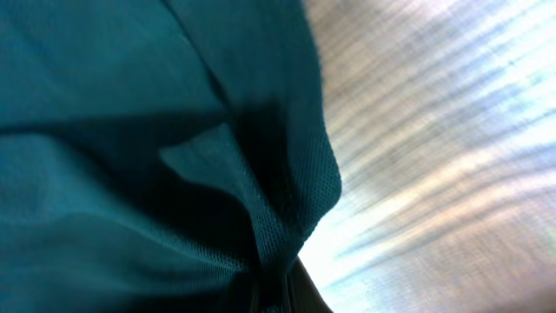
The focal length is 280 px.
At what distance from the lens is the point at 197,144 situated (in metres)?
0.168

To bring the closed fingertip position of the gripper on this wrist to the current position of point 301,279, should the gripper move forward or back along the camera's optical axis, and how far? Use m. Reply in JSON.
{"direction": "back", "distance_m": 0.027}

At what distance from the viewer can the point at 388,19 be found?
12.7 centimetres

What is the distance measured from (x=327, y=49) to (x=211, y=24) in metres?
0.059

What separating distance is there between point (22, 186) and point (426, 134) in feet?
0.867

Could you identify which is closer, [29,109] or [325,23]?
[325,23]

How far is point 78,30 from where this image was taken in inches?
6.07

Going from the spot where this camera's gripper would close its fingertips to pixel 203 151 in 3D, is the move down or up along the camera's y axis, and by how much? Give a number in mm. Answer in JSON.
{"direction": "up", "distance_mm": 37}

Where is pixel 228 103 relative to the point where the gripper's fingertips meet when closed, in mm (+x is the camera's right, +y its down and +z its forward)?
(-26, -64, 62)

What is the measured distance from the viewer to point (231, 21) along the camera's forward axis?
5.44 inches

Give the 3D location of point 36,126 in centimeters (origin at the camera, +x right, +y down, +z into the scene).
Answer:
(-15.9, -1.9, 18.6)

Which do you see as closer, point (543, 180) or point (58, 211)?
point (543, 180)

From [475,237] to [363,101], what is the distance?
0.348ft

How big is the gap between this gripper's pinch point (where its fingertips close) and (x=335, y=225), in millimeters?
92

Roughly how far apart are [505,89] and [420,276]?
0.397ft

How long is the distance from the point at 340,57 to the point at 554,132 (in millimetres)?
108

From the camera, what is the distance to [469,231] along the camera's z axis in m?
0.162

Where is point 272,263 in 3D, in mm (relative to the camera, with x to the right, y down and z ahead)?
(-1, 31, 83)

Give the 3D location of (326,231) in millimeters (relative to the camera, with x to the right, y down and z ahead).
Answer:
(33, 49, 182)

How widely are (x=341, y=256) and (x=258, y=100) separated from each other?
0.116 m

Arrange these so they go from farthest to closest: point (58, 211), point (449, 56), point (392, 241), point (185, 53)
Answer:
point (58, 211)
point (392, 241)
point (185, 53)
point (449, 56)

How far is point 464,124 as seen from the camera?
0.139 metres

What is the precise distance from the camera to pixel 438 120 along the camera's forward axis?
0.461 ft

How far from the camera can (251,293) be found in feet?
0.203

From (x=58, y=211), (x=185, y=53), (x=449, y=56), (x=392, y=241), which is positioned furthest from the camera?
(x=58, y=211)

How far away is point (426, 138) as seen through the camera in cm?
14.5
